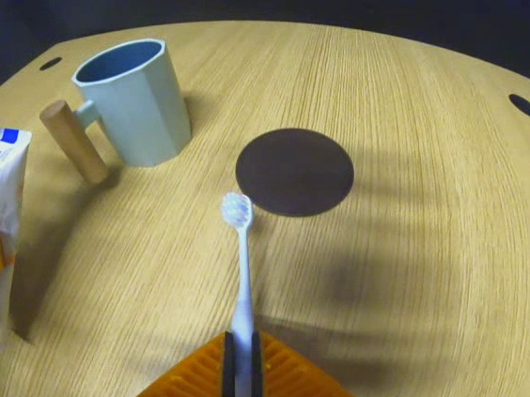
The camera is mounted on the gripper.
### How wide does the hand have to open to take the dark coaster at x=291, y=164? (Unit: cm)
~8.9 centimetres

